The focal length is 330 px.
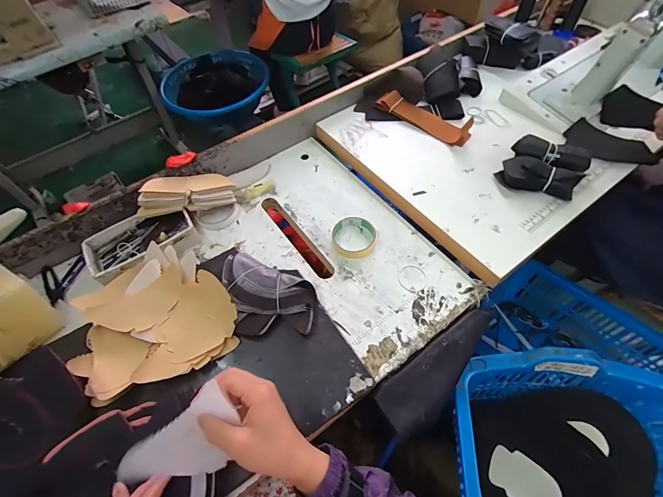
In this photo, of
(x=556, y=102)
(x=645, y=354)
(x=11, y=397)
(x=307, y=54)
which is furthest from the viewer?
(x=307, y=54)

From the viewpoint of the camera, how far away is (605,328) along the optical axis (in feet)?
2.99

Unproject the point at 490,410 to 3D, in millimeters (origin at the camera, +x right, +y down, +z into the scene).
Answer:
(324, 331, 677)

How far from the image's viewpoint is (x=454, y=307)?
55.9 centimetres

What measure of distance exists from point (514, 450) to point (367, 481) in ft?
1.49

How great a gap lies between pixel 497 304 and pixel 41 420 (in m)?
1.11

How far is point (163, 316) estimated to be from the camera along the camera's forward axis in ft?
1.74

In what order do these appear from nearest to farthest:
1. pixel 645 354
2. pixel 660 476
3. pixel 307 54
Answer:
1. pixel 660 476
2. pixel 645 354
3. pixel 307 54

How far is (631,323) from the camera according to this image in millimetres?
877

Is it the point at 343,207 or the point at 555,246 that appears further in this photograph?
the point at 555,246

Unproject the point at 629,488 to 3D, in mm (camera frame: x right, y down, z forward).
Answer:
(503, 405, 560)

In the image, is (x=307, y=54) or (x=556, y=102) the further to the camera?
(x=307, y=54)

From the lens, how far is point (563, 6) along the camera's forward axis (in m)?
0.94

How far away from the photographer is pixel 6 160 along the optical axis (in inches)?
75.49

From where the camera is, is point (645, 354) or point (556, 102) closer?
point (556, 102)

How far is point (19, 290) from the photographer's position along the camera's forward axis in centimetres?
49.4

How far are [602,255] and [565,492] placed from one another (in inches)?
21.79

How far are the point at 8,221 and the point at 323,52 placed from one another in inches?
57.17

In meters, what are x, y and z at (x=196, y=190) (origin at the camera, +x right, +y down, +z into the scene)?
(-0.262, -0.113, 0.643)

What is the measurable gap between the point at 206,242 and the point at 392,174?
402 mm

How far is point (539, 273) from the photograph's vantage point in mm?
976

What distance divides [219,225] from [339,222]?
246mm

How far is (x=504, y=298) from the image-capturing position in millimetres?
1054
